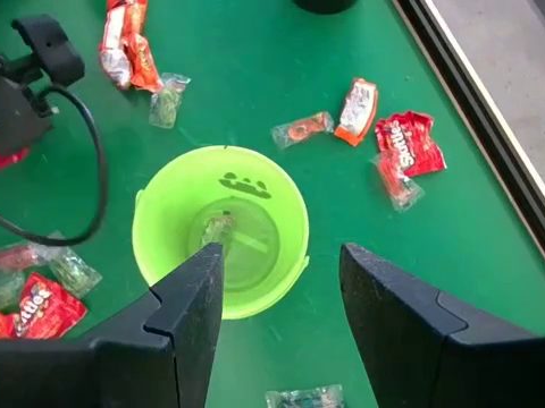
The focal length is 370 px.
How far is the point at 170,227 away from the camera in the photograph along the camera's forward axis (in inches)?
14.40

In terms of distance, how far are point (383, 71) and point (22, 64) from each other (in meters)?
0.404

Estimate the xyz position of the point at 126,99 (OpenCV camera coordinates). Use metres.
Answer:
(-0.185, -0.133, 0.457)

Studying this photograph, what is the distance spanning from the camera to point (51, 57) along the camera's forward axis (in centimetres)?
34.4

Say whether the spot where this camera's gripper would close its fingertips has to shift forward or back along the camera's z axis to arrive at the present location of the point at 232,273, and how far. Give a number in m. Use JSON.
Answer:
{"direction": "forward", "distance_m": 0.296}

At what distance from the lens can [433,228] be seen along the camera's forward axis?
0.426 metres

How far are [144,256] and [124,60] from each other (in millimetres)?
275

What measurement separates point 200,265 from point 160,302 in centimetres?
1.9

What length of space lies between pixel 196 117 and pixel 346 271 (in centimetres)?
39.1

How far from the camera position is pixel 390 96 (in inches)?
18.23

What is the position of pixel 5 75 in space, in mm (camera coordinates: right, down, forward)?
(-237, -114, 312)

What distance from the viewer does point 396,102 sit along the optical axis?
1.514 ft

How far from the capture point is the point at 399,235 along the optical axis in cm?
42.3

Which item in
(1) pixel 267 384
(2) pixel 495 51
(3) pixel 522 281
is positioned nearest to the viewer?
(1) pixel 267 384

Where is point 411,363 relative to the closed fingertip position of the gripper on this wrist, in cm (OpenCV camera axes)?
(2.0, 1.2, -4.0)

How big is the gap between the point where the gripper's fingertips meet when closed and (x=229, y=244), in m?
0.308

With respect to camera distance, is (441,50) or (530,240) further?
(441,50)

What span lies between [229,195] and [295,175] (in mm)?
84

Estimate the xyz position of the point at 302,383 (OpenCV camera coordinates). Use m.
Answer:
(0.031, 0.188, 0.386)

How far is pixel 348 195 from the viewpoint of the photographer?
1.422 ft

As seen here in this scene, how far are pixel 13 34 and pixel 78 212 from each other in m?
0.274

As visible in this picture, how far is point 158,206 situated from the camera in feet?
1.091

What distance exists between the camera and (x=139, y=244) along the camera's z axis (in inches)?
11.90

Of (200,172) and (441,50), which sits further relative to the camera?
(441,50)

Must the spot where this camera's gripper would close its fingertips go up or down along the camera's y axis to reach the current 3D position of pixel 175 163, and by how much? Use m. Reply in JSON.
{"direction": "up", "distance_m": 0.053}

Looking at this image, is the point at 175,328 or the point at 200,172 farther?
the point at 200,172

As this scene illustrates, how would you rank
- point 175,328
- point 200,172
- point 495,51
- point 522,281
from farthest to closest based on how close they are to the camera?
point 495,51 > point 522,281 > point 200,172 > point 175,328
